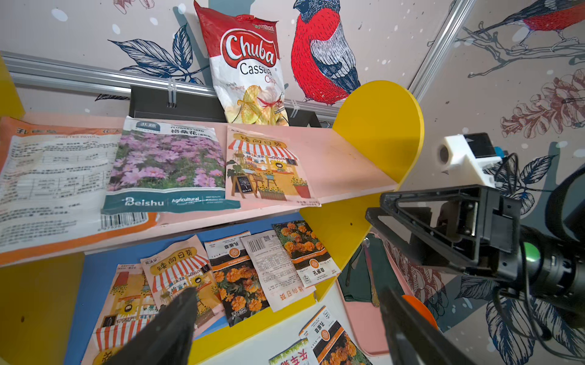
Q1. What depth would a depth sensor at the camera report for the blue board located at (92, 300)? [cm]
A1. Looks like 33.6 cm.

Q2. What side-to-side motion aligns the claw with the blue board located at (92, 300)? [cm]
A2. Close to 32.1 cm left.

Q3. Per the end effector's camera, does it need to go up or down to point at the blue board located at (92, 300)?
A3. Should be down.

